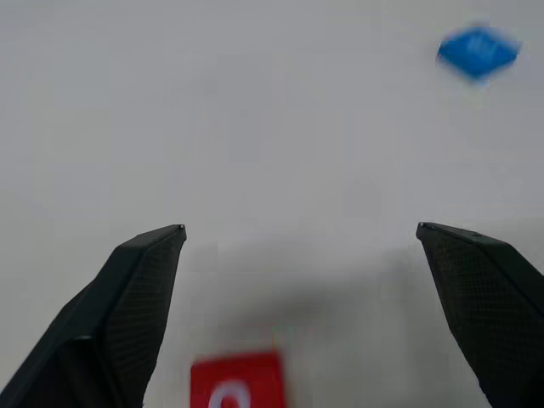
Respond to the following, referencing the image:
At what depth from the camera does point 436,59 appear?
190 mm

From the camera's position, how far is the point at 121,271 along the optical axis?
0.07 metres

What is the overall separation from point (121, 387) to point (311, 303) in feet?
0.24

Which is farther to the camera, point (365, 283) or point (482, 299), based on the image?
point (365, 283)

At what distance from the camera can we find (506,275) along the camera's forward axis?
0.216 ft

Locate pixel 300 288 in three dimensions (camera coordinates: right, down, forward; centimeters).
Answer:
(1.2, 3.1, 12.4)

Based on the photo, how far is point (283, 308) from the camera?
4.70 inches

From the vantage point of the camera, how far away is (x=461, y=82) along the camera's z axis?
0.590ft

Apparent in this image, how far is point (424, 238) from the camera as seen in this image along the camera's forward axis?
0.10 metres

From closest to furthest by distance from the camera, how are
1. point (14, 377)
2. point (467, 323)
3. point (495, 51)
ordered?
point (14, 377), point (467, 323), point (495, 51)

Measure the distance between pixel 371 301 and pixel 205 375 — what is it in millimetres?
60

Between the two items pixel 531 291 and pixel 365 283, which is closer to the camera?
pixel 531 291

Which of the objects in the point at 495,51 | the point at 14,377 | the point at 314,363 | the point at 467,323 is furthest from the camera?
the point at 495,51

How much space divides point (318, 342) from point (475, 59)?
168mm

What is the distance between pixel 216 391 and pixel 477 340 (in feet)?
0.23

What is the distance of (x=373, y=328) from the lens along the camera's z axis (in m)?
0.11

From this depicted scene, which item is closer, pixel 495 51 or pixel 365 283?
pixel 365 283

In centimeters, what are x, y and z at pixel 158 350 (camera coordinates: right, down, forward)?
(-2.6, 3.4, 7.8)

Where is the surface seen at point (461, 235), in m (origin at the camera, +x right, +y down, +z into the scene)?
(0.048, 0.008, 0.082)

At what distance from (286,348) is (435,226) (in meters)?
0.06

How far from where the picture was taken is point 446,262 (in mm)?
87

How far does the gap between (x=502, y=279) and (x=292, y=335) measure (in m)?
0.07

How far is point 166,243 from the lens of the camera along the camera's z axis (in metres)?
0.09
